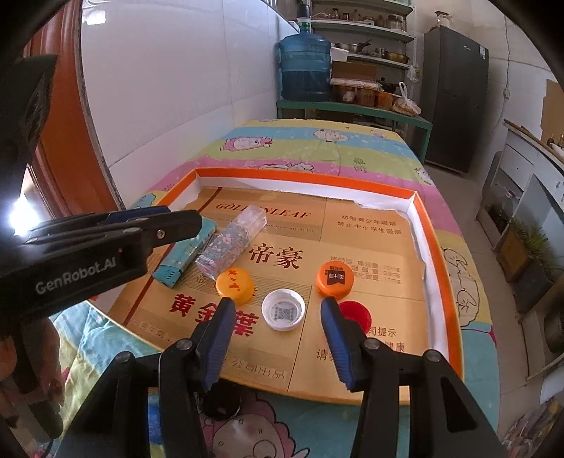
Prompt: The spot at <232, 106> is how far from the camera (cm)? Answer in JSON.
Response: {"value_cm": 54.5}

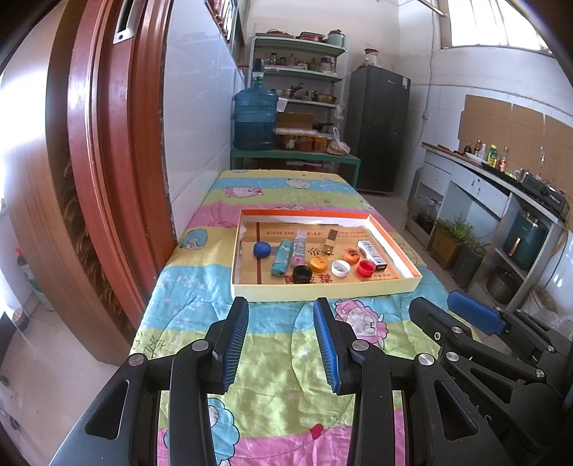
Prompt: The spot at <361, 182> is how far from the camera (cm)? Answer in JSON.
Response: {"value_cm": 228.7}

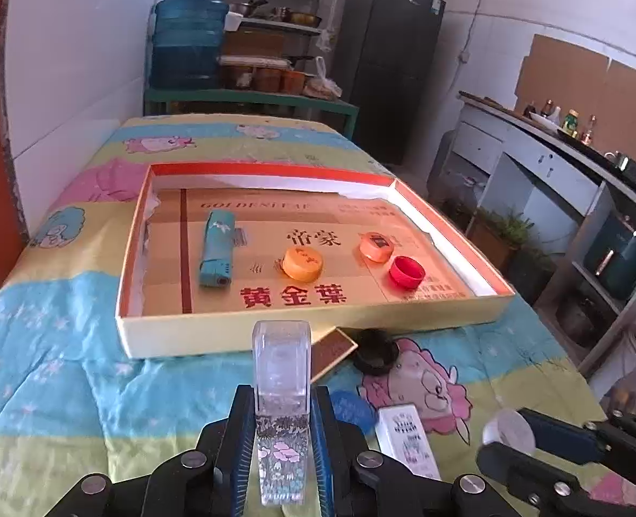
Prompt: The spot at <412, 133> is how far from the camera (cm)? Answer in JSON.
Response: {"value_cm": 244.6}

